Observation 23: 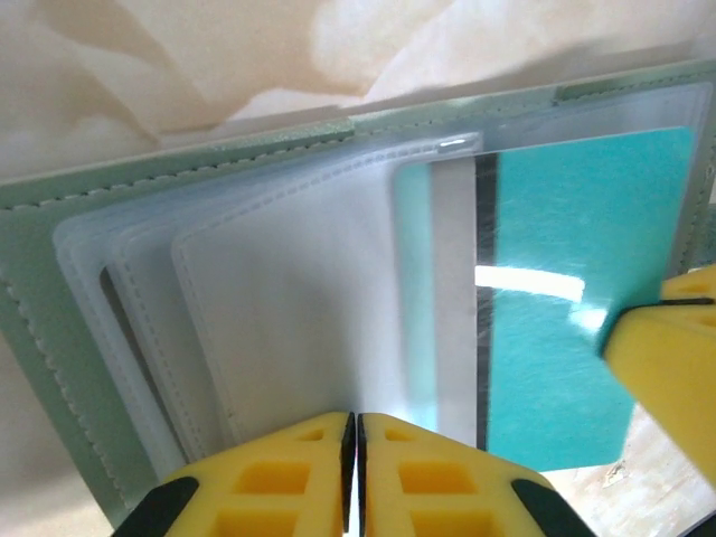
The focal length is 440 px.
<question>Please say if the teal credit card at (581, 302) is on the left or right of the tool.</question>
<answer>Right.</answer>
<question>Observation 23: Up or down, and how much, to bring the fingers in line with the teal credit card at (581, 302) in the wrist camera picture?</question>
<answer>2.6 cm up.</answer>
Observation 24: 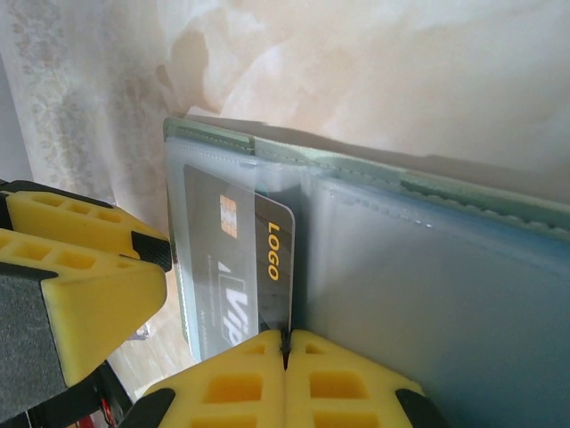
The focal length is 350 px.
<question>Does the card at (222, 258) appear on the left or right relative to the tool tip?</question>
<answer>Left.</answer>
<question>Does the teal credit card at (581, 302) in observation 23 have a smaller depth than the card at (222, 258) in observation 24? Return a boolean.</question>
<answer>True</answer>
